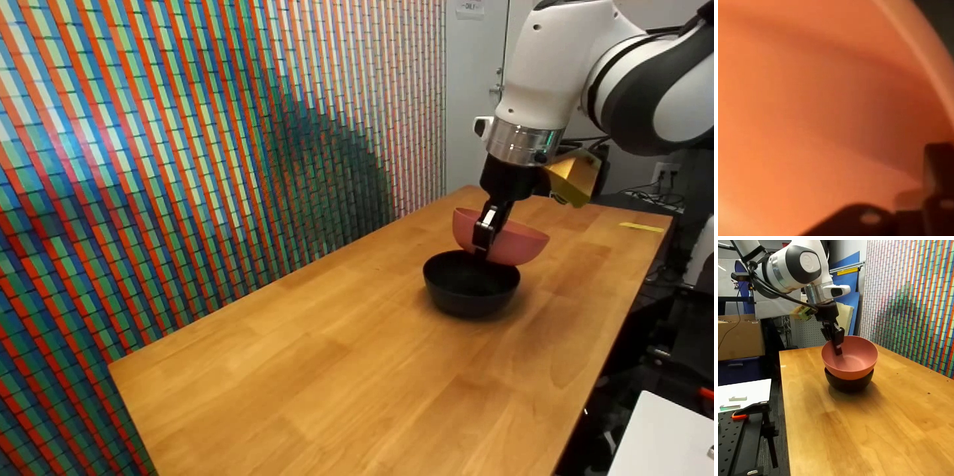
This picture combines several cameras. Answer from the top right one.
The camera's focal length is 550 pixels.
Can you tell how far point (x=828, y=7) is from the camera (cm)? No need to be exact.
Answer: Measured from the camera, point (x=828, y=7) is 17 cm away.
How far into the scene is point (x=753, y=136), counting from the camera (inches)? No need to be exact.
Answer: Seen from the camera, point (x=753, y=136) lies at a depth of 8 in.
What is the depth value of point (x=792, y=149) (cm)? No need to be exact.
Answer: From the viewpoint of this photo, point (x=792, y=149) is 21 cm away.
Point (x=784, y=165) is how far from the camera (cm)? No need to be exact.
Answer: The range from the camera to point (x=784, y=165) is 22 cm.
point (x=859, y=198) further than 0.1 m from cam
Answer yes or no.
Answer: yes
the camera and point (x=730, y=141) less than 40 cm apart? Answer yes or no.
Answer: yes
